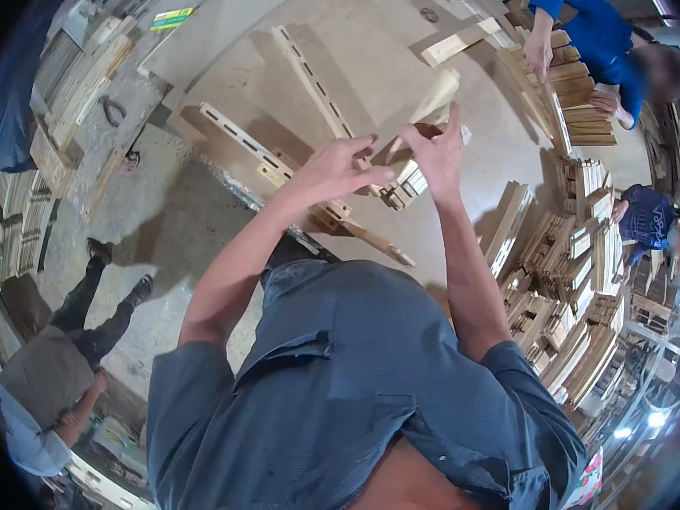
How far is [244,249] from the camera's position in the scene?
317mm

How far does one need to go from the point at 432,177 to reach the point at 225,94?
43.9 cm

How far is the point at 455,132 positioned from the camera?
32.8cm

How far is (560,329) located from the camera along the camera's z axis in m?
0.466

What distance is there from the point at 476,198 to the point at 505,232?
13.3 centimetres

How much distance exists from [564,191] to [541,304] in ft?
1.529

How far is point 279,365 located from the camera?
0.232 metres

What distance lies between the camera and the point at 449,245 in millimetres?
375

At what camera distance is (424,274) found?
0.623 metres

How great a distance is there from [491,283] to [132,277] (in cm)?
158.4

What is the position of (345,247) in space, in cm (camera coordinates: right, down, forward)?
(1.3, -1.7, 57.0)

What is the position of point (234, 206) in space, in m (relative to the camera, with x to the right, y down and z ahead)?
(-0.537, -0.242, 1.235)

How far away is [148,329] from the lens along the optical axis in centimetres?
120.6

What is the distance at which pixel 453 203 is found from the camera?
1.116ft

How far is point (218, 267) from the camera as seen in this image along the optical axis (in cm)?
31.2

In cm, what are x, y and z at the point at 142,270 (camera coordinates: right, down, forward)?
(-109.2, 9.5, 113.9)
